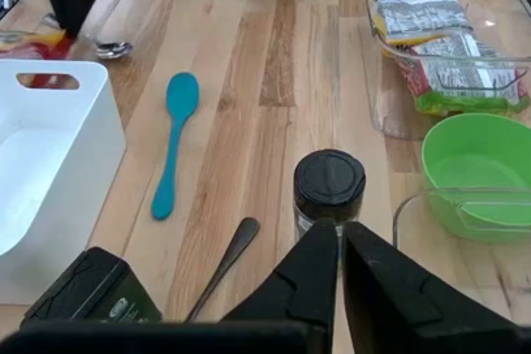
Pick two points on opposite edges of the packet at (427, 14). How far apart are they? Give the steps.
Actual size ≈ 10.9 cm
Endpoints: (372, 14), (465, 14)
Size in the image = 465 - 372 = 93 px
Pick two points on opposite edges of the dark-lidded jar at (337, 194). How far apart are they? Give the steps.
Actual size ≈ 4.0 cm
Endpoints: (294, 194), (362, 194)
Size in the image = 362 - 294 = 68 px
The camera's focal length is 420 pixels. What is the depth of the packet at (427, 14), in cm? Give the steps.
Depth = focal length * actual size / size in the image = 420 * 10.9 / 93 = 49.2 cm
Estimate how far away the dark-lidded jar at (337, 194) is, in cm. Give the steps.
Depth = focal length * actual size / size in the image = 420 * 4.0 / 68 = 24.7 cm
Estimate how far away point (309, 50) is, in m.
0.52
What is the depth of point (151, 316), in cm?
29.2
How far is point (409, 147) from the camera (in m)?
0.42
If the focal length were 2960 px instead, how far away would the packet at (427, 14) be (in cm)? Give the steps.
Depth = focal length * actual size / size in the image = 2960 * 10.9 / 93 = 346.9 cm
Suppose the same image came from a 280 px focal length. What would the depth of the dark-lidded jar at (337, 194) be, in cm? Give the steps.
Depth = focal length * actual size / size in the image = 280 * 4.0 / 68 = 16.5 cm
